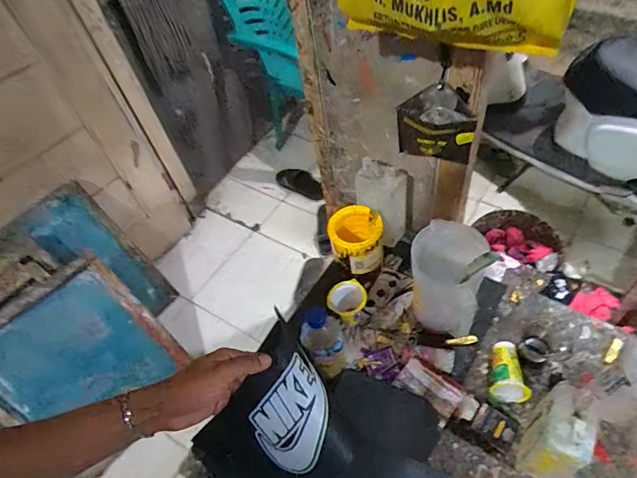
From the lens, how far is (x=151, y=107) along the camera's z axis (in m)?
1.415

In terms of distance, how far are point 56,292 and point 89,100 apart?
513 millimetres

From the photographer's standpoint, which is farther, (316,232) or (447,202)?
(316,232)

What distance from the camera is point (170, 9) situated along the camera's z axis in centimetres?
126.2

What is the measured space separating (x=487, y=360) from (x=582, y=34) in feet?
6.824

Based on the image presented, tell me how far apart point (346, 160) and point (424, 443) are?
623 millimetres

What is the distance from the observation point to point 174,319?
162.5 centimetres

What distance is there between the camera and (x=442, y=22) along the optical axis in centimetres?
50.4

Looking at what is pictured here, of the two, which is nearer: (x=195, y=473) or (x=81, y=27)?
(x=195, y=473)

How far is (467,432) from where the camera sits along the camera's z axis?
2.427ft

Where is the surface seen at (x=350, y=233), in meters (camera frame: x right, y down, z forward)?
(0.072, -0.013, 0.961)

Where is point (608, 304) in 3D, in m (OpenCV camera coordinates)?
(0.698, 0.157, 0.991)

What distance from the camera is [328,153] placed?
1.048m

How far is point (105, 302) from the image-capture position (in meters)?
1.301

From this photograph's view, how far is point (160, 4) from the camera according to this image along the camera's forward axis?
121.0 centimetres

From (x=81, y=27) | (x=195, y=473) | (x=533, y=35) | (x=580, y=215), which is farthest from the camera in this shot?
(x=580, y=215)

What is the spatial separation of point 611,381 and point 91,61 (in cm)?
133.5

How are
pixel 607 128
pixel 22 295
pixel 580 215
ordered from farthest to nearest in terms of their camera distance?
1. pixel 580 215
2. pixel 607 128
3. pixel 22 295

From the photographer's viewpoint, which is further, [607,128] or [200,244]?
[200,244]

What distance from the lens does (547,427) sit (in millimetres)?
572

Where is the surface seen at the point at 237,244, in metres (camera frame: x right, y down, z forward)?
(-0.312, 0.020, 1.759)

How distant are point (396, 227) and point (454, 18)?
0.513 m

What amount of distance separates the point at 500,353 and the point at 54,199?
1.224 m
